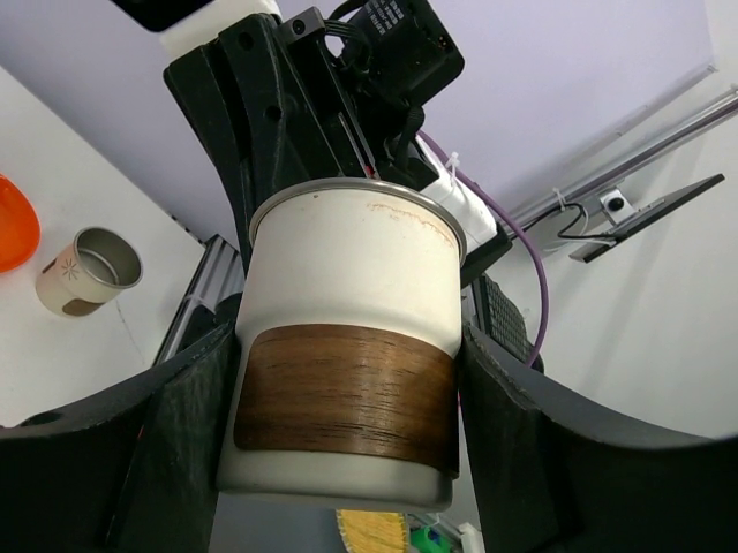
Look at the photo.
In this image, which is closer: the point at (256,533) or the metal cup at (345,345)? Answer in a sentence.
Depth-wise, of the point at (256,533) and the metal cup at (345,345), the nearer is the metal cup at (345,345).

What's the 3D distance the metal cup at (345,345) to the point at (68,440) (centimetres)? Answer in a sentence.
The actual distance between the metal cup at (345,345) and the point at (68,440) is close to 5.8 centimetres.

How much distance separates the camera from the point at (403,469) (centimetres)? Answer in a sentence.
Along the camera's viewing axis, the point at (403,469) is 9.8 centimetres out.

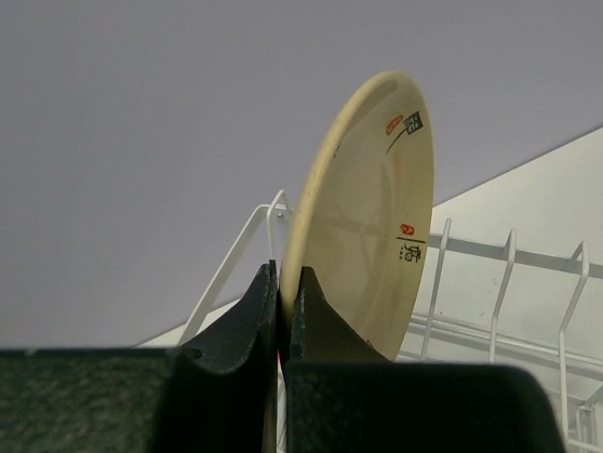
In this image, which is closer: the plate at (369,222) or the point at (283,15)? Answer in a sentence.
Depth-wise, of the plate at (369,222) and the point at (283,15), the nearer is the plate at (369,222).

What's the 3D distance the point at (444,0) to the plate at (369,222) (centimetres)? Answer in a sentence.
The actual distance between the point at (444,0) and the plate at (369,222) is close to 30.5 centimetres.

How much distance separates the camera from the point at (187,214) (centimetres)? Answer in a sentence.
Along the camera's viewing axis, the point at (187,214) is 43.6 centimetres out.

